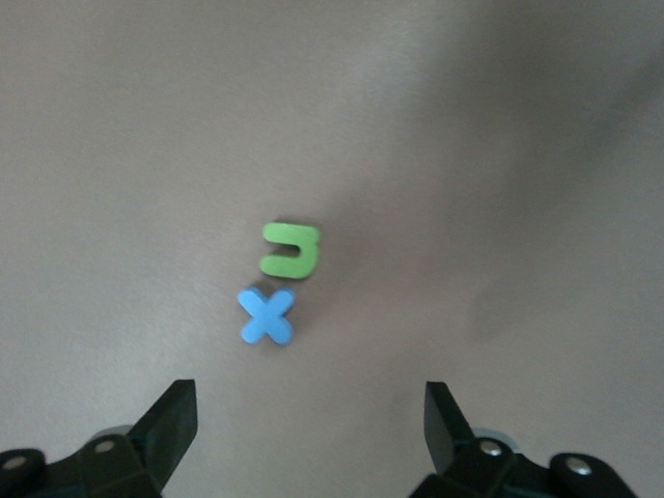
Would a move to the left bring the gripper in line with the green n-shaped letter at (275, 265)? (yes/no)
Yes.
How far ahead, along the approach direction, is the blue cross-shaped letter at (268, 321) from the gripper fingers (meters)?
0.017 m.
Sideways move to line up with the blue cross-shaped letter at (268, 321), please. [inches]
Left: 0.8 in.
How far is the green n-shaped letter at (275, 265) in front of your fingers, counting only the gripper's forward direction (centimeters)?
1.6 cm.
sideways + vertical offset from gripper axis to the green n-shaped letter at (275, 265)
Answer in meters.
Left: 0.016 m, up: 0.056 m.
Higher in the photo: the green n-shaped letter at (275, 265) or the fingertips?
The green n-shaped letter at (275, 265).
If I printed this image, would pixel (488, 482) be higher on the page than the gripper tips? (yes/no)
No.
